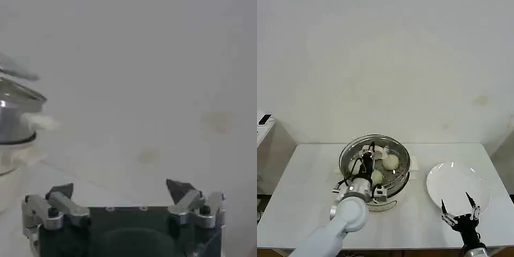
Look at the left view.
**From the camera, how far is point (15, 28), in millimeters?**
Roughly 686 millimeters.

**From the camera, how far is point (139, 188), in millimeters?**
Roughly 702 millimeters.

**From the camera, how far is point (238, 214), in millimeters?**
Roughly 702 millimeters.

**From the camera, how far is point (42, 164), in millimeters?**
Roughly 680 millimeters.

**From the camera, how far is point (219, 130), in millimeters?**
Roughly 672 millimeters.

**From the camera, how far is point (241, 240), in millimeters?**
Roughly 712 millimeters.

